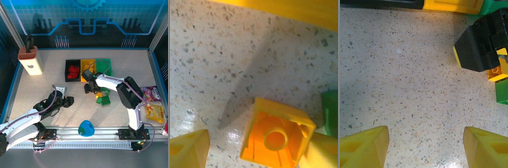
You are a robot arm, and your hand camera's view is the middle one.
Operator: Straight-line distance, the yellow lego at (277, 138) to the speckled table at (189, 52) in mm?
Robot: 75mm
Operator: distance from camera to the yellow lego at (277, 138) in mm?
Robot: 80mm
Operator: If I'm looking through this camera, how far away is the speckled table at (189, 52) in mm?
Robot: 85mm
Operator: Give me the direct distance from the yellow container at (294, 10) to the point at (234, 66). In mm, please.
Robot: 48mm
